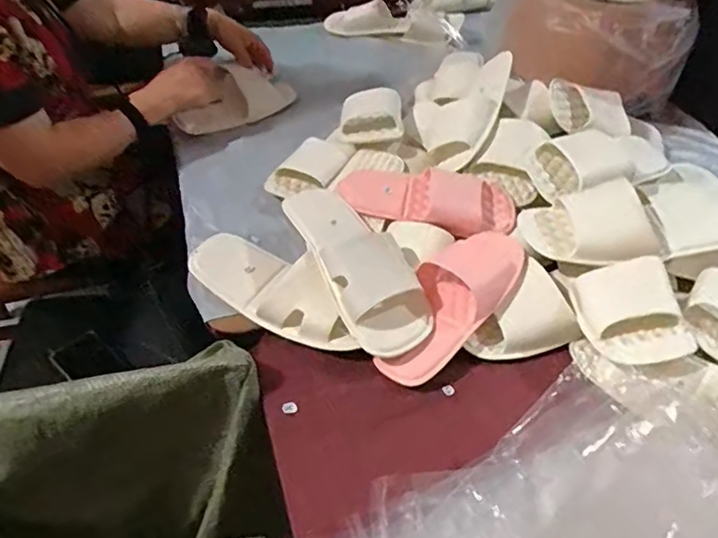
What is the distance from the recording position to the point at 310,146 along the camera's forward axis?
0.94 meters

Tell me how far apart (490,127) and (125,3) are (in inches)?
29.84

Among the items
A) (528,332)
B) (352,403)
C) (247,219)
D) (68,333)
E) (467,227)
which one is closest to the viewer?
(352,403)

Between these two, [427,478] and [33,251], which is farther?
[33,251]

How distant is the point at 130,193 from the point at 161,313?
23.6 centimetres

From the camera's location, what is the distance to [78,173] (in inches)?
37.10

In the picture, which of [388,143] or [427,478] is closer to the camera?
[427,478]

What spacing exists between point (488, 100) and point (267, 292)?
49.2cm

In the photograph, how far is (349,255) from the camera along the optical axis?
2.238 feet

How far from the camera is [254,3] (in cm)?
148.8

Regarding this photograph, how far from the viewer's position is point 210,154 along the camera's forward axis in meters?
0.99

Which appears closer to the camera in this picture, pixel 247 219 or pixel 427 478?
pixel 427 478

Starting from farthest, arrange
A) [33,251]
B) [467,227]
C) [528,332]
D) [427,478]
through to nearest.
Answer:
[33,251]
[467,227]
[528,332]
[427,478]

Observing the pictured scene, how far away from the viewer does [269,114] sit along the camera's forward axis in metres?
1.11

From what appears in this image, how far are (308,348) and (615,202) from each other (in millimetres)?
424

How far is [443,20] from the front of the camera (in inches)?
52.43

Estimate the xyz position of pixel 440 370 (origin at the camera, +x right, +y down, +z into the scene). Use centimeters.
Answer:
(9.4, 11.7, 64.9)

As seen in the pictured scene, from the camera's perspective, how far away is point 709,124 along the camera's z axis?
1201 millimetres

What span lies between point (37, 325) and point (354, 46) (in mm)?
956

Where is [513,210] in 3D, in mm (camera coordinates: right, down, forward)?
(218, -83, 797)

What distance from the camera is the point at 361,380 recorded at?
63.8 centimetres

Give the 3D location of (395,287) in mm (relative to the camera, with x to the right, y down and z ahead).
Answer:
(43, 22, 660)

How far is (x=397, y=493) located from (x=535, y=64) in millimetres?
896
